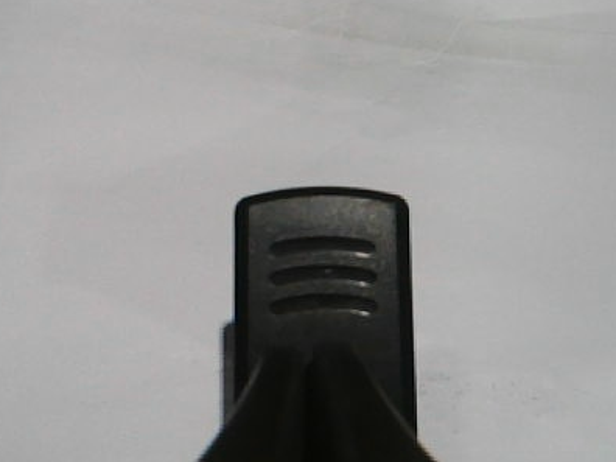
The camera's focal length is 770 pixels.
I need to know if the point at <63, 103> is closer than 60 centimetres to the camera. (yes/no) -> yes
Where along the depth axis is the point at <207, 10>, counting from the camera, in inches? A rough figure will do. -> I'd estimate 10 inches.
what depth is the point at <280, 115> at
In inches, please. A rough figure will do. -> Close to 10 inches.
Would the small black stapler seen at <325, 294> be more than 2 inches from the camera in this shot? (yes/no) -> yes
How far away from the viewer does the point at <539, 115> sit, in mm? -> Around 241 millimetres.
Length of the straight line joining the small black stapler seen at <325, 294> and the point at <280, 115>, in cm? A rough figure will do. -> 12 centimetres or so.
